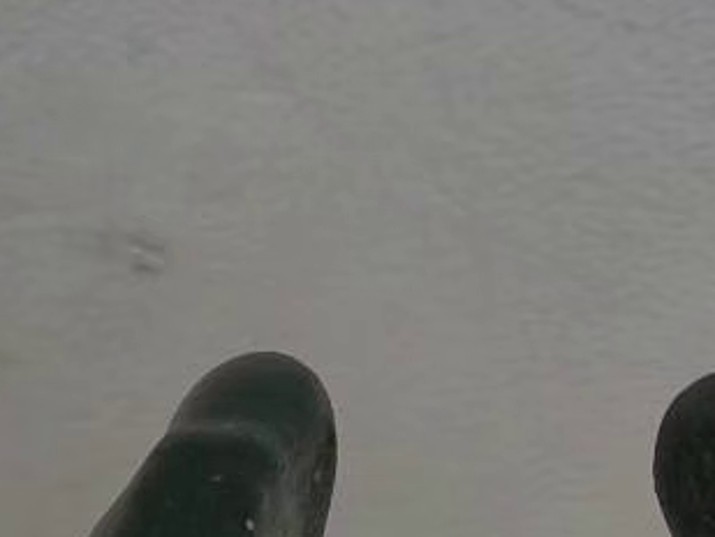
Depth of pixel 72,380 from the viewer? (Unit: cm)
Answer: Its depth is about 31.9 cm.
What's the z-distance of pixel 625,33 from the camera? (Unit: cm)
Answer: Looks like 22.4 cm.
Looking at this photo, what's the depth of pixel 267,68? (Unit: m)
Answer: Estimated at 0.248 m.
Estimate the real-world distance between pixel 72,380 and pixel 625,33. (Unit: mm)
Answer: 206 mm or so.
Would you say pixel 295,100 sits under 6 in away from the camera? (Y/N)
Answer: N.
